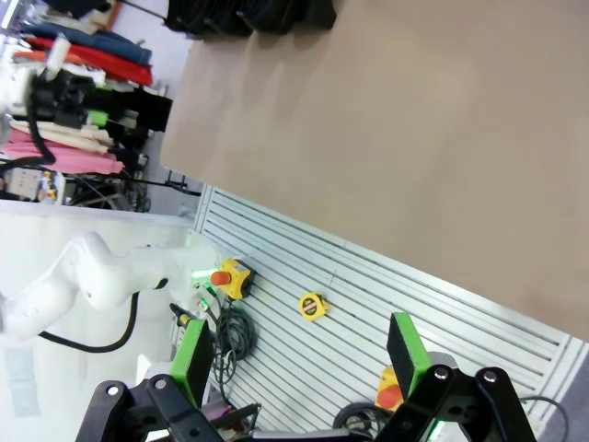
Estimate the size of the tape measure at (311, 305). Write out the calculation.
Real size: about 5.9 cm
Edges: (305, 294), (318, 317)
Apparent size = sqrt((318 - 305)^2 + (317 - 294)^2) = 26 px
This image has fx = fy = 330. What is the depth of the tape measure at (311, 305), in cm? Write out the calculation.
Depth = focal length * real size / apparent size = 330 * 5.9 / 26 = 74.9 cm
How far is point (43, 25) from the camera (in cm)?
103.5
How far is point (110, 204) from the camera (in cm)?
311.0
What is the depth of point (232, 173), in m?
0.714
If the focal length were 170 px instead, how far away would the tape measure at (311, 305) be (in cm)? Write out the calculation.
Depth = focal length * real size / apparent size = 170 * 5.9 / 26 = 38.6 cm
